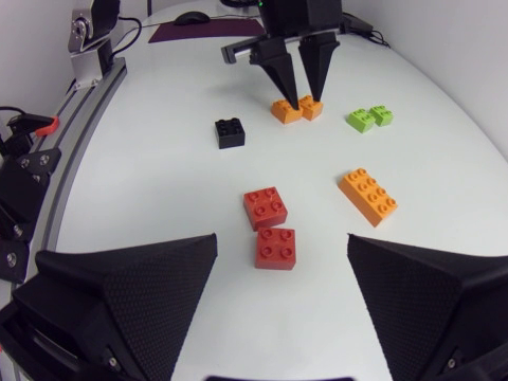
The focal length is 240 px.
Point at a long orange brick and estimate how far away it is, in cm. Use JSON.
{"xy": [368, 196], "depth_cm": 24.3}
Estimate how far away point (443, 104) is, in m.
0.542
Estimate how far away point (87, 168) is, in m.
0.221
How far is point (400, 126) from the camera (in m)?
0.394
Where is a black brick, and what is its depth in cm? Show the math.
Location: (230, 131)
Endpoints: (217, 135), (243, 130)
Size in pixels = sqrt((243 - 217)^2 + (135 - 130)^2) = 26 px
Actual size ≈ 3.1 cm
Depth = focal length * actual size / size in pixels = 240 * 3.1 / 26 = 28.6 cm
